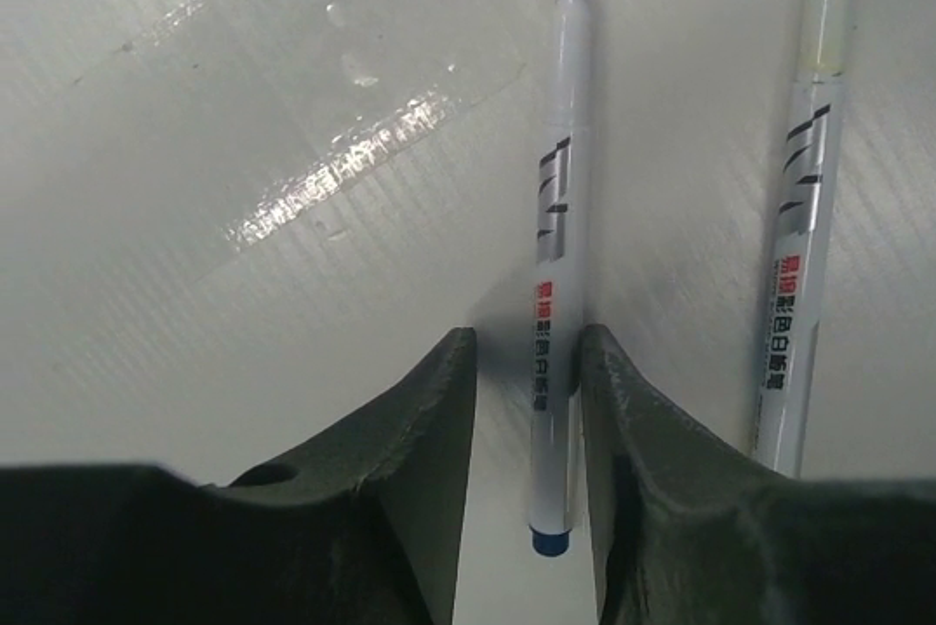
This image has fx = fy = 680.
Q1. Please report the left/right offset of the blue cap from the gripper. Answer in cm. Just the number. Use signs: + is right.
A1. +0.4

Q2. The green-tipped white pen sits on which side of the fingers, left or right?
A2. right

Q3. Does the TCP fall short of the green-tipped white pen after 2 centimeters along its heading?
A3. nope

